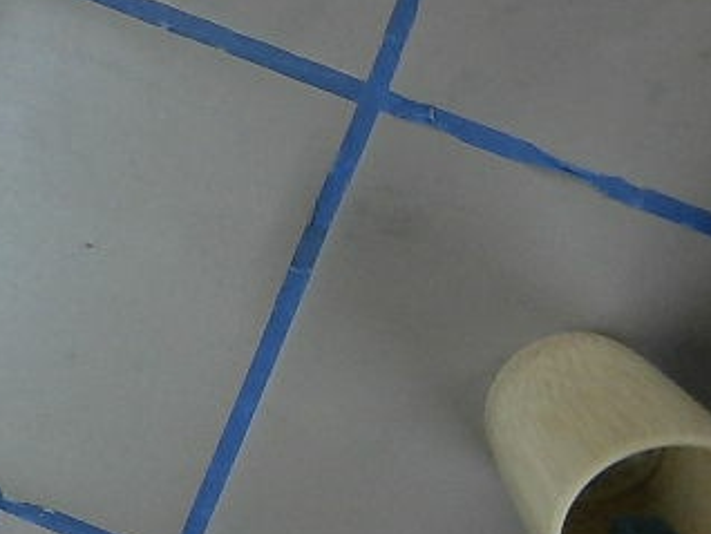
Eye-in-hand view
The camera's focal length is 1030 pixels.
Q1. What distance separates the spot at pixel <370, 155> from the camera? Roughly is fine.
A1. roughly 45cm

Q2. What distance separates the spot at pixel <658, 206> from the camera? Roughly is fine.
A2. roughly 46cm

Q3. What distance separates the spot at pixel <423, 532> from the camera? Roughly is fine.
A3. roughly 49cm

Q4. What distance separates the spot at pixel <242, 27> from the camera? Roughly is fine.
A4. roughly 44cm

